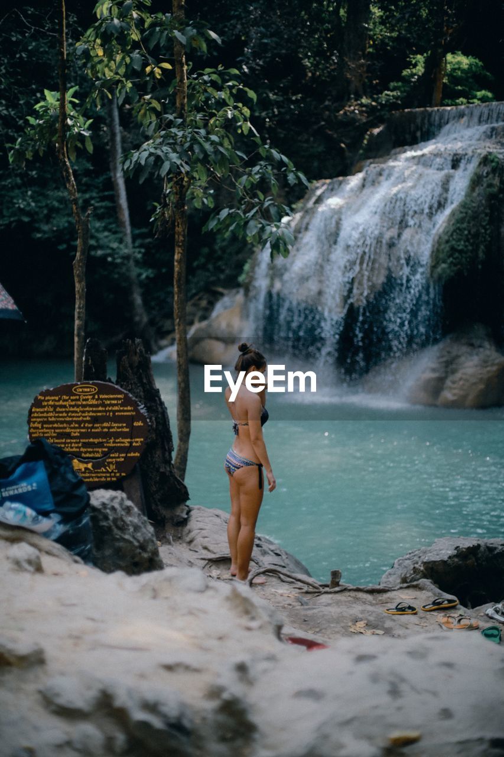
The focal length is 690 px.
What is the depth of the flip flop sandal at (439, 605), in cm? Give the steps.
Edge pixels: (421, 606), (458, 602)
Real size ~ 23.3 cm
Size in pixels = sqrt((458 - 421)**2 + (606 - 602)**2) = 37 px
Depth = focal length * real size / size in pixels = 690 * 23.3 / 37 = 434.5 cm
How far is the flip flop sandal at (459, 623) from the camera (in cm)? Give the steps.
Edge pixels: (438, 621), (479, 624)
Real size ~ 23.6 cm
Size in pixels = sqrt((479 - 438)**2 + (624 - 621)**2) = 41 px
Depth = focal length * real size / size in pixels = 690 * 23.6 / 41 = 397.2 cm
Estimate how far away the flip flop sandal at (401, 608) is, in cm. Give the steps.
Edge pixels: (384, 610), (417, 610)
Real size ~ 20.5 cm
Size in pixels = 417 - 384 = 33 px
Depth = focal length * real size / size in pixels = 690 * 20.5 / 33 = 428.6 cm
